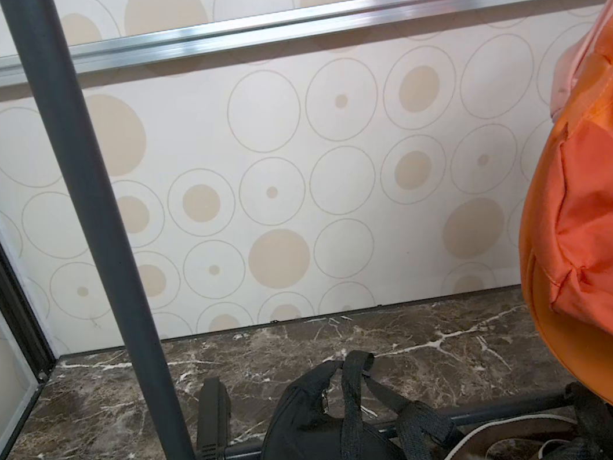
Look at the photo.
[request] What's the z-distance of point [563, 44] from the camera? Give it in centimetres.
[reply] around 60.1 cm
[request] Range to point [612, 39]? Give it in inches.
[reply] around 10.4 in
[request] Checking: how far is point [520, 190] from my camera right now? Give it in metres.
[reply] around 0.687 m
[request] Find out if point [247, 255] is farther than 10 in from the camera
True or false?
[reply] true
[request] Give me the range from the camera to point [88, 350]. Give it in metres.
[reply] around 0.651 m
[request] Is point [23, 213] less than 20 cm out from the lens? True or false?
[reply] false
